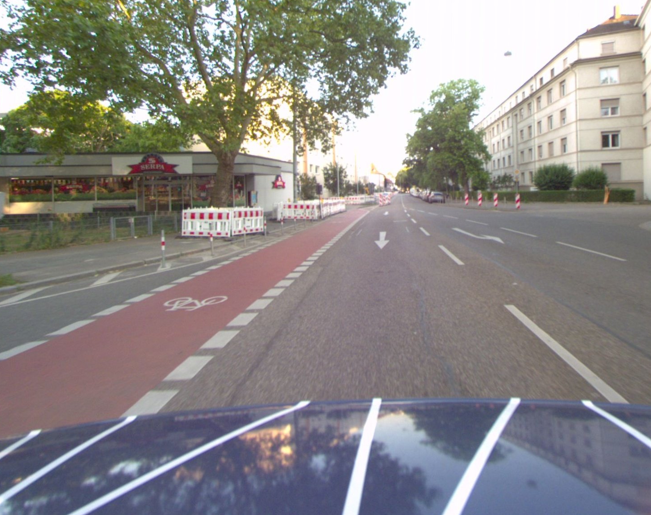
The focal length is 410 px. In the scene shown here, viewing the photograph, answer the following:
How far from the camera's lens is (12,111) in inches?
2118

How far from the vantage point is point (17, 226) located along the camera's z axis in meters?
20.2

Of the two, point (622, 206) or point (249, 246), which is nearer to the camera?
point (249, 246)

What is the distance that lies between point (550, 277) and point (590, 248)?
423 centimetres

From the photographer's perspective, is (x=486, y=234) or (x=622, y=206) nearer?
(x=486, y=234)

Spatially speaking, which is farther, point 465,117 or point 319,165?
point 319,165

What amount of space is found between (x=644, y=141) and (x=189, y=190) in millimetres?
39314

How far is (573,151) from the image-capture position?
3663cm

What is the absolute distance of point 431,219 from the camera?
2146cm

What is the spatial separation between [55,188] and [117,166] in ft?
15.8

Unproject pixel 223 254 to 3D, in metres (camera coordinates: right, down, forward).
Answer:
(-2.99, -0.18, 13.13)

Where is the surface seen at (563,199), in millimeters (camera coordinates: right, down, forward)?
(19947, -4726, 31443)

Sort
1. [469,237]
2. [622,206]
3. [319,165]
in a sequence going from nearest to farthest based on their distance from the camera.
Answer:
1. [469,237]
2. [622,206]
3. [319,165]

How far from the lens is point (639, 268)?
751cm

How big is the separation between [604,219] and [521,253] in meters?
11.7

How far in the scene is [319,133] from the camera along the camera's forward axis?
30.9 m

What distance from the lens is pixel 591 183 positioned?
1191 inches

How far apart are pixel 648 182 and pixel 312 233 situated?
3234 centimetres

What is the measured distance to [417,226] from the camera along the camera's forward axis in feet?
58.6

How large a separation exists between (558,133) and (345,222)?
3105 centimetres

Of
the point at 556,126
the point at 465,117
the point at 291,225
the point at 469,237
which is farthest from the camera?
the point at 465,117

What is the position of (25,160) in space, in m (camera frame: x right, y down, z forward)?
(-17.21, -5.87, 25.78)

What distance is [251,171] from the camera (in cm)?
2465
